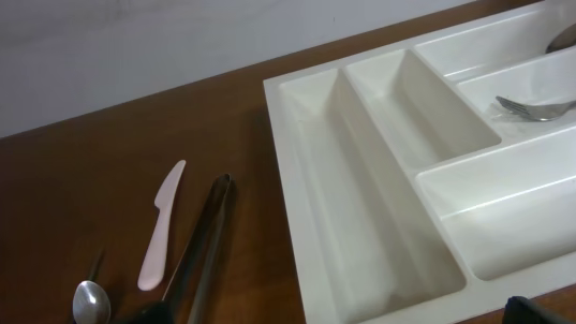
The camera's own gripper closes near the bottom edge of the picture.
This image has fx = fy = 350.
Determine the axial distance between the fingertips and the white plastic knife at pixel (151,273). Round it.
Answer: Approx. 16 centimeters
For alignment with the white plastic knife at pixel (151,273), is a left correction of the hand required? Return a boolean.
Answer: True
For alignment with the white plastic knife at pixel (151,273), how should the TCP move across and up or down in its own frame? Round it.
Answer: Left by 16 centimeters, then down by 12 centimeters
